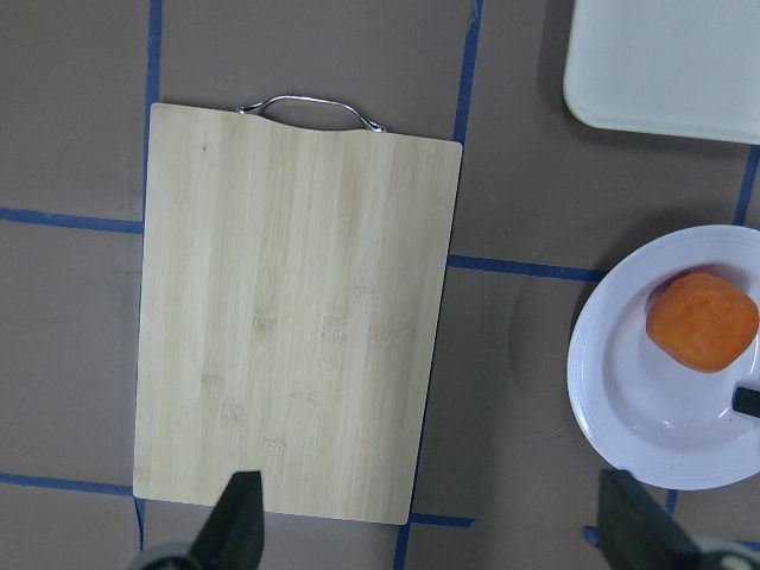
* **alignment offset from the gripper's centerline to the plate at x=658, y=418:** 222mm right, 91mm down
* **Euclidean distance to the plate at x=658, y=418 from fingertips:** 389mm
